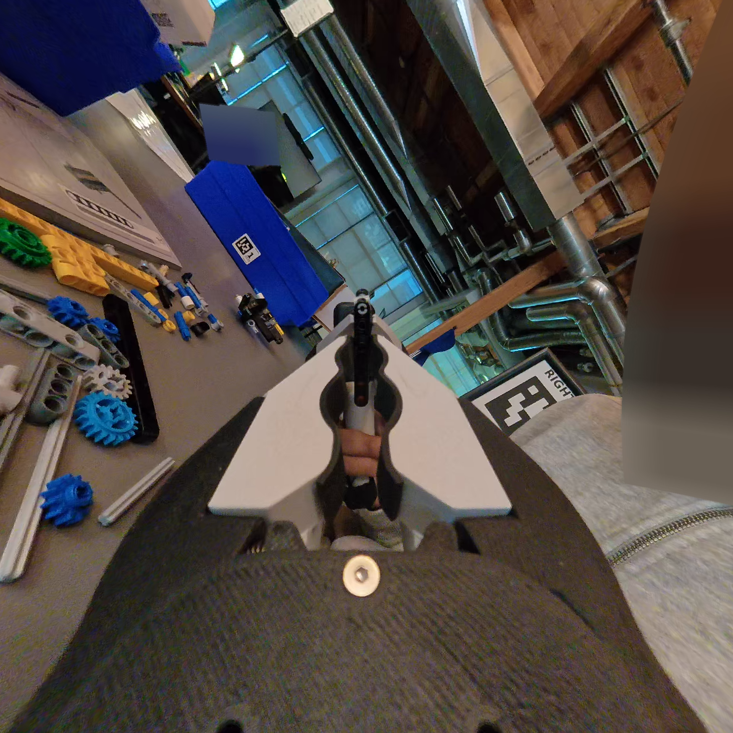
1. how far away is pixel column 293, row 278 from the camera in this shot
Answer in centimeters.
51.1 centimeters from the camera.
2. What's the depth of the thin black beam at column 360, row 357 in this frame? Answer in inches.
Close to 5.7 inches.
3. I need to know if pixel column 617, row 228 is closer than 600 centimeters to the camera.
yes
